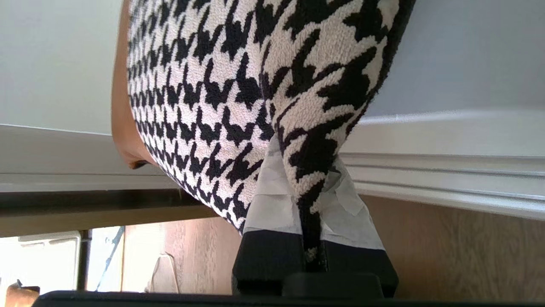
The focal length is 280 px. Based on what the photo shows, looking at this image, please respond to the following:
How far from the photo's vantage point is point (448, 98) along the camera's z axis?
2.006 ft

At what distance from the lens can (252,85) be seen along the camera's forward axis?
147mm

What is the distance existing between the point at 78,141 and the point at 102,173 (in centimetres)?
8.2

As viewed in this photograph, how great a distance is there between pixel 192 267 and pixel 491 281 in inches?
62.10

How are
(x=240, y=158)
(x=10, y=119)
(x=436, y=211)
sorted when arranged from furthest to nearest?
(x=436, y=211) → (x=10, y=119) → (x=240, y=158)

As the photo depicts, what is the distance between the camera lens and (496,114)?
547mm

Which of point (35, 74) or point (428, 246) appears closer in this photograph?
point (35, 74)

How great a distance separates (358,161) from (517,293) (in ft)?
1.395

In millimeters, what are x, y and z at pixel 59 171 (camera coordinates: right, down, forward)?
(-433, 35, 545)

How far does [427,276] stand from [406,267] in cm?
5.2

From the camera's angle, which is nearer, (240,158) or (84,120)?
(240,158)

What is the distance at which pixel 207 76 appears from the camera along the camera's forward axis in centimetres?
17.9

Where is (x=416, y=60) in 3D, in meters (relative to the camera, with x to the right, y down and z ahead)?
(0.349, -0.228, 0.665)

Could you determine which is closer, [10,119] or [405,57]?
[10,119]

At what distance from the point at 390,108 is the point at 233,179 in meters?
0.638

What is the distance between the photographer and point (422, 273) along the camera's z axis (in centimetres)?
68.6

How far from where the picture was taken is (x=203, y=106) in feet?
0.608

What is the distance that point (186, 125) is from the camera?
8.23 inches

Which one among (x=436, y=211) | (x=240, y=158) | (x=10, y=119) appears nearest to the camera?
(x=240, y=158)

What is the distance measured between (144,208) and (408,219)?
2.442 feet

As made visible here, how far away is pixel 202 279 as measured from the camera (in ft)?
5.356

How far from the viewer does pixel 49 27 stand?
0.511 metres

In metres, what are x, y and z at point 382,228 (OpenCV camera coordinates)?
(0.307, 0.209, 0.770)
